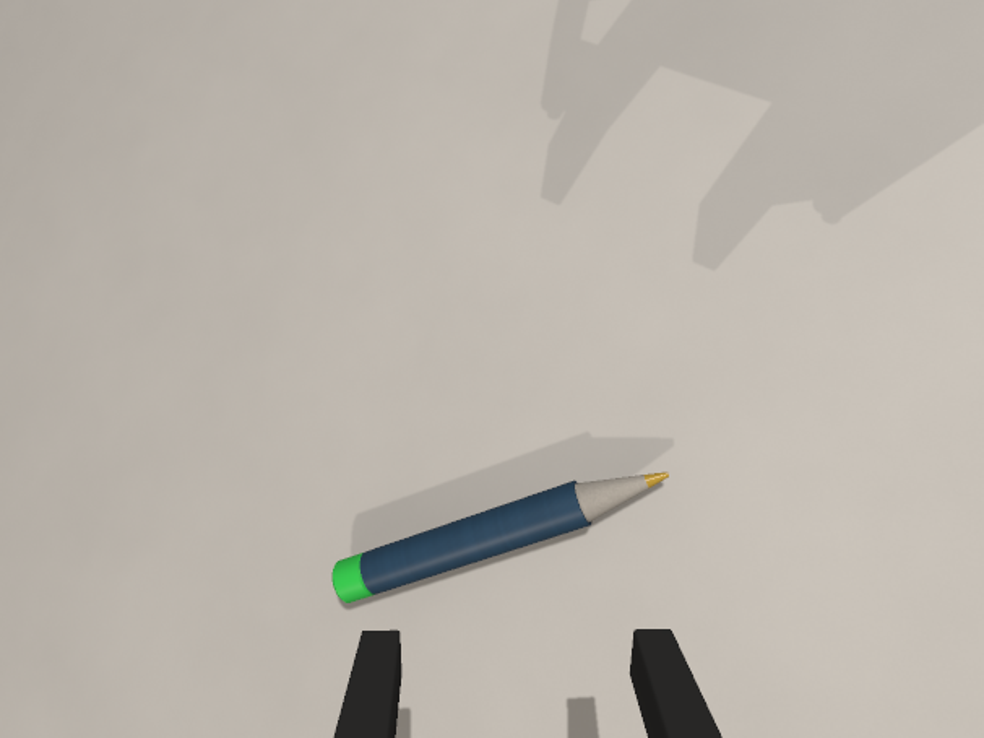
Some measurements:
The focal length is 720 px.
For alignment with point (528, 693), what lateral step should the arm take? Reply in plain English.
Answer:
That's 0.4 inches to the right.
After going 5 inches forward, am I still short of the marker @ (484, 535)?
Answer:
No.
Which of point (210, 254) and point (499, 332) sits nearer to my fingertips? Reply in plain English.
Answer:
The nearer one: point (499, 332).
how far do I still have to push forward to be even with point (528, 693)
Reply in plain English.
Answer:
Still 2.2 inches.
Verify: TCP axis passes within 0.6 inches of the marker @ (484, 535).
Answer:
No.
